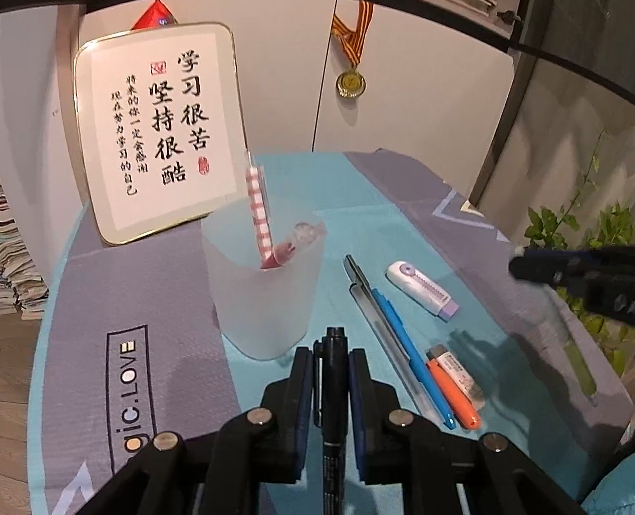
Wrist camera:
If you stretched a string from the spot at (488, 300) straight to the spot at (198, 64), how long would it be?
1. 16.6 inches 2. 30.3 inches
1.
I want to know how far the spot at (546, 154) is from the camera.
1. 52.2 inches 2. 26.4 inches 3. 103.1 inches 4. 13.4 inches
2.
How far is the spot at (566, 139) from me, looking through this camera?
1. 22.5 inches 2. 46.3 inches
1.
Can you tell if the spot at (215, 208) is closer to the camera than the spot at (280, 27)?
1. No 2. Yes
2.
